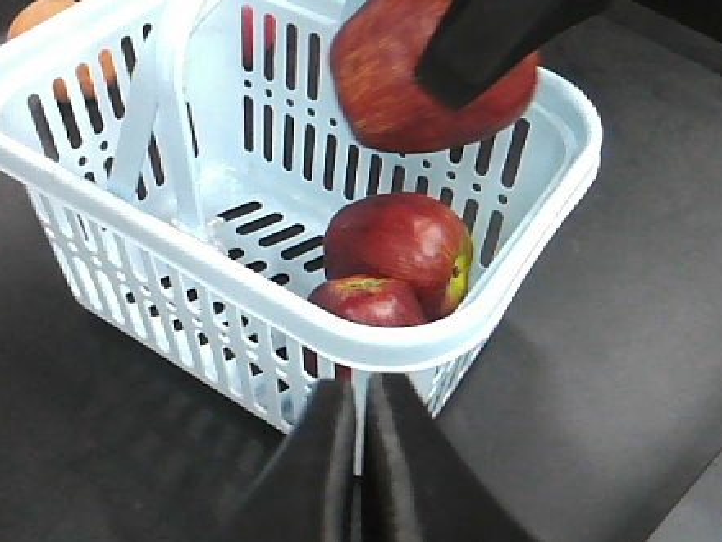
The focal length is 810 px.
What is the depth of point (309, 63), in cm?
48.2
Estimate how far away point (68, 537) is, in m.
0.385
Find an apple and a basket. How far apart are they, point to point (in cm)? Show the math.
Apple: pixel (406, 237), depth ≈ 42.8 cm
Basket: pixel (187, 181), depth ≈ 30.2 cm
Difference in the image plane ≈ 9.1 cm
Depth difference = 42.8 − 30.2 = 12.6 cm
Total distance = √(difference in the image plane² + depth difference²) = √(9.1² + 12.6²) = 15.5 cm
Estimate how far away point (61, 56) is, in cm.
41.7
